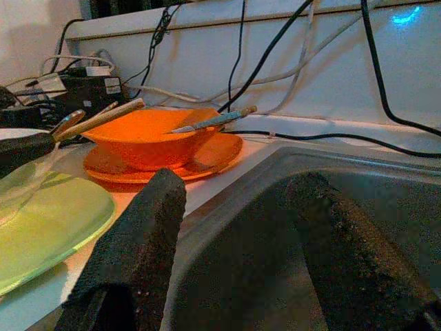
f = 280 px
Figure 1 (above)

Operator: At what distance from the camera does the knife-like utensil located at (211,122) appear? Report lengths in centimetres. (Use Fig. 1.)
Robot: 27.4 cm
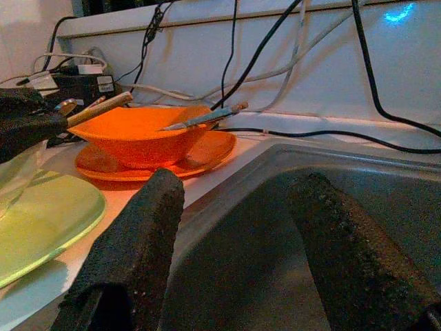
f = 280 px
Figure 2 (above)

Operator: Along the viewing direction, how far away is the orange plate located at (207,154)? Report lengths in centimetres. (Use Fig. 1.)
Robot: 36.9 cm
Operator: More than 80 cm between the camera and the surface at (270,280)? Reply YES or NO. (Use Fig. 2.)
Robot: NO
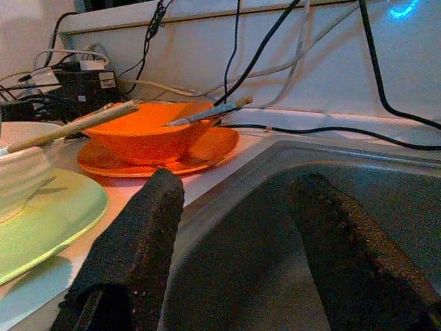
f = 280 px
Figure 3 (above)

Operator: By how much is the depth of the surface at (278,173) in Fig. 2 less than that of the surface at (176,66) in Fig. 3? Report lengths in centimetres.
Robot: 21.4 cm
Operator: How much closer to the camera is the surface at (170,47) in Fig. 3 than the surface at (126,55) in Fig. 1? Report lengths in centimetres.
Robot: 8.7 cm
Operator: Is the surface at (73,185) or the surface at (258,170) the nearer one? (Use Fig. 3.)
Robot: the surface at (73,185)
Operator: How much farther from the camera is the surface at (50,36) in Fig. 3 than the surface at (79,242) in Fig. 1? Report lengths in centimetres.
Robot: 49.6 cm
